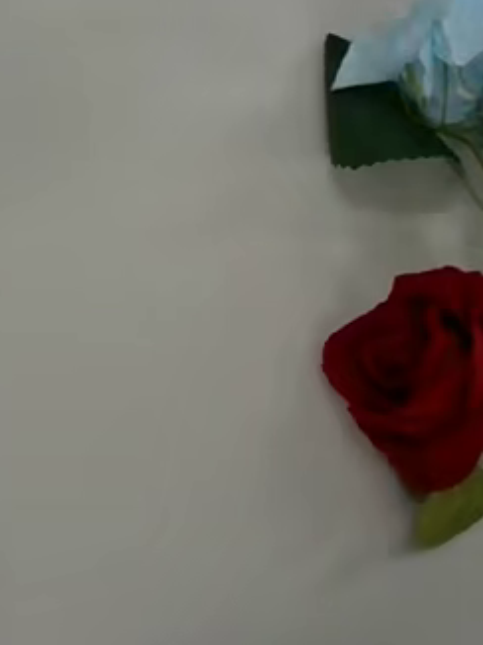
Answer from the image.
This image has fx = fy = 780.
- How far does the camera sit from the spot at column 288, row 254? No need to be exact.
- 14 inches
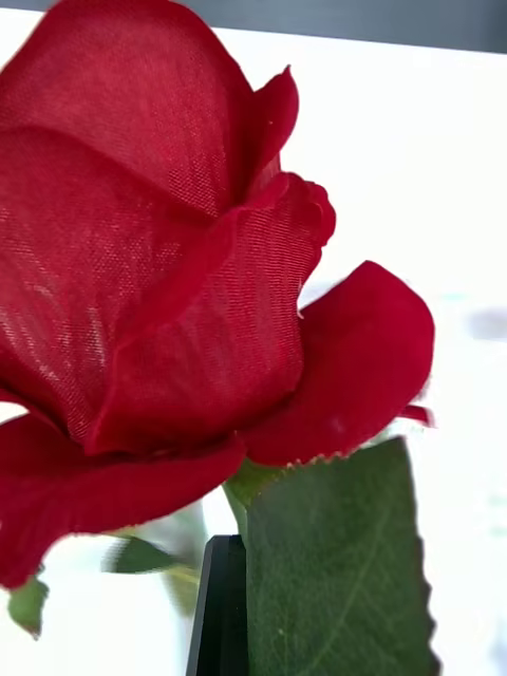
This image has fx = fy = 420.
- How far does the camera sit from the spot at column 350, row 250? No need to be exact.
- 13 inches
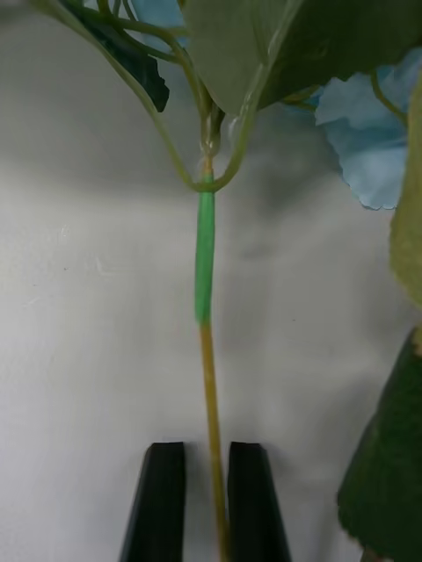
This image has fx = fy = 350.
- How far does the camera sit from the spot at column 16, row 57? No need to be exact.
- 5 inches
